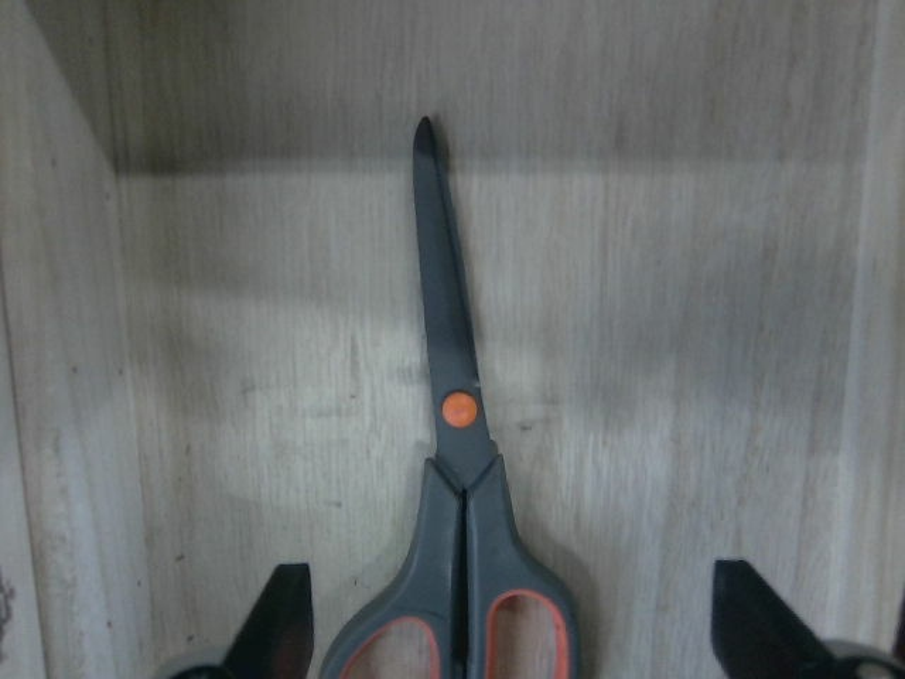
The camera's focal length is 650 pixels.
I need the distance between the fingertips and the handle located at (x=504, y=572). No need to be exact. Say it as you would aloud. Thirty-one millimetres.
Fingertips to the scissors located at (x=467, y=565): how far? No need to be exact. Say it as you would aloud. Thirty-four millimetres.
